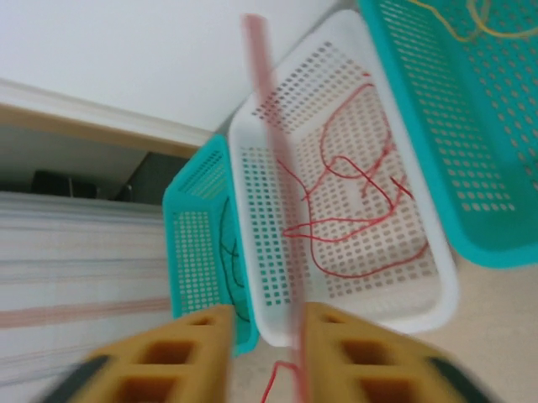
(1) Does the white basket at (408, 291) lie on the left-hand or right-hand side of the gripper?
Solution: right
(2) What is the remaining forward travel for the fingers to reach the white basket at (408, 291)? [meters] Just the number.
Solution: 0.232
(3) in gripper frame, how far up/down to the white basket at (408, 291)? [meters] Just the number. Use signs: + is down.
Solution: 0.200
